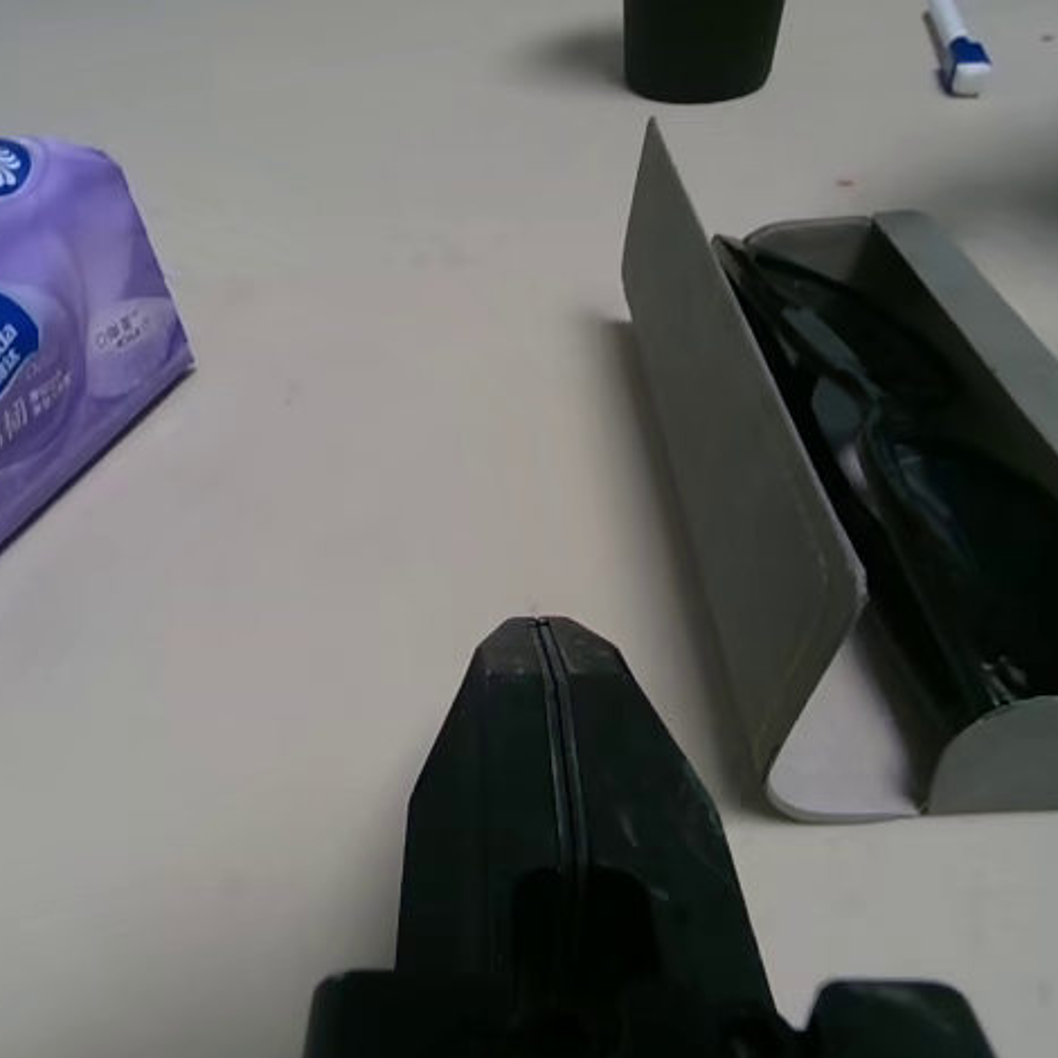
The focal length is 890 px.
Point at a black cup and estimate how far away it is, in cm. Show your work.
Position in the image: (689, 50)
Edges: (624, 51), (773, 51)
Apparent size = 773 - 624 = 149 px
True size ≈ 5.8 cm
Depth = focal length · true size / apparent size = 890 · 5.8 / 149 = 34.6 cm
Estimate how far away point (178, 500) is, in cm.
20.6
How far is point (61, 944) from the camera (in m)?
0.135
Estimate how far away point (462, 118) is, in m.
0.363
